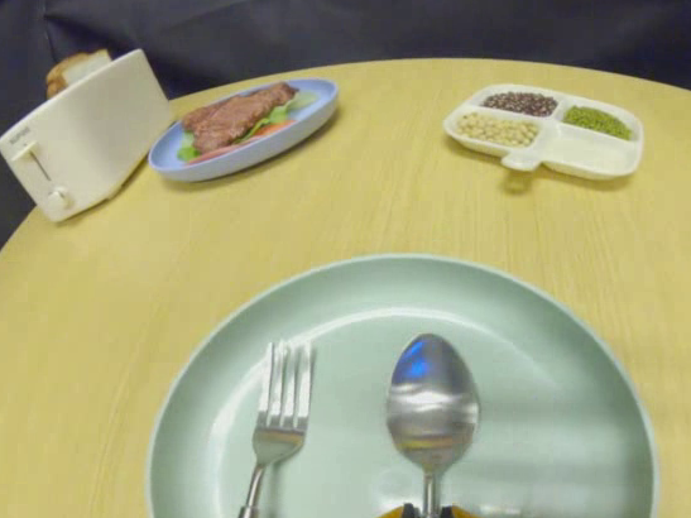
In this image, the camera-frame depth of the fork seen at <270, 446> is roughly 15.2 centimeters.
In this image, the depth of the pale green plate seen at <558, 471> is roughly 11.8 centimeters.
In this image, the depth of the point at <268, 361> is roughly 18.2 centimeters.
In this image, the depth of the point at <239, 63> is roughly 68.7 centimeters.
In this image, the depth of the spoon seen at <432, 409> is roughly 14.0 centimeters.
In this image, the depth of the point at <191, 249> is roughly 28.2 centimeters.
